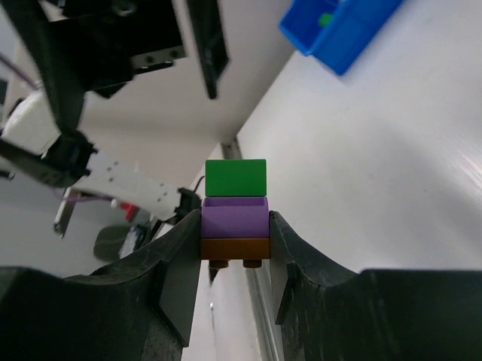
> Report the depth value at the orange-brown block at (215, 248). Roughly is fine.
13 cm
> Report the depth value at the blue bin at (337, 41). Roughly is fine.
49 cm
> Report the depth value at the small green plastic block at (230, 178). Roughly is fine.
15 cm
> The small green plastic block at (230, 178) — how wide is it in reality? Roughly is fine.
2 cm
